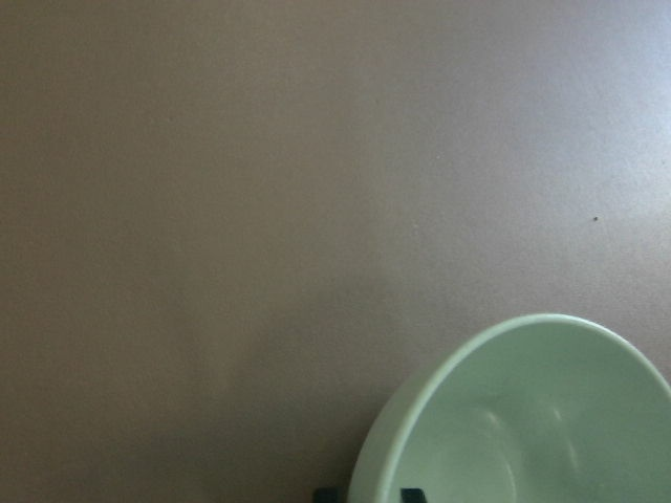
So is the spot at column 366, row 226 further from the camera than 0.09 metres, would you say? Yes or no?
yes
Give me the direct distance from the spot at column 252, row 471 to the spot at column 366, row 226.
0.101 metres
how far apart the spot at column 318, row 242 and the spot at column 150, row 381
0.078 metres
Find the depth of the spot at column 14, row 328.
0.147 metres
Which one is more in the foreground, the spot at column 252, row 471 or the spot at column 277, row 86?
the spot at column 252, row 471
